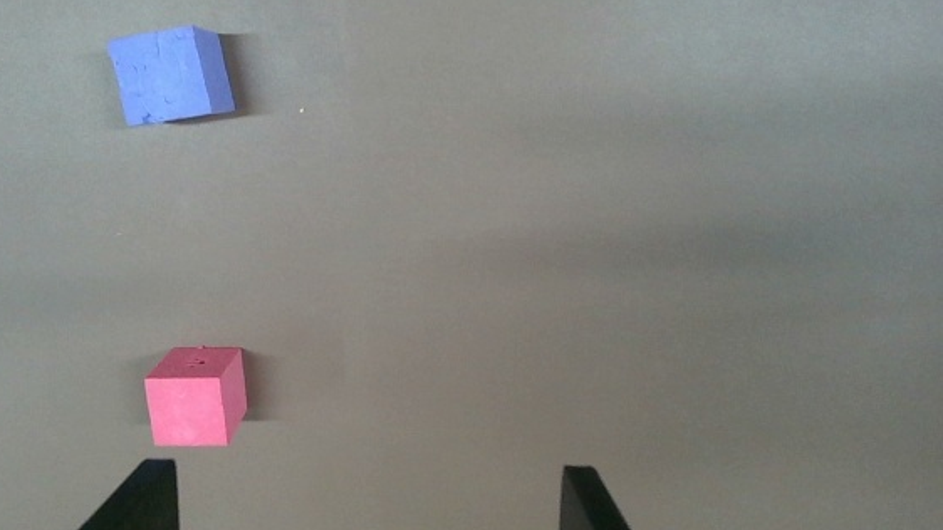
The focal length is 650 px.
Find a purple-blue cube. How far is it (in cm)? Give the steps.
Position in the image: (168, 71)
Endpoints: (119, 84), (225, 66)
Span in pixels = √((225 − 119)² + (84 − 66)²) = 108 px
Physical span ≈ 7.5 cm
Distance = focal length × physical span / span in pixels = 650 × 7.5 / 108 = 45.1 cm
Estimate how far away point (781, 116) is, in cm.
49.7
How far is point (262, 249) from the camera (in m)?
0.535
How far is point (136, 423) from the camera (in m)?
0.580
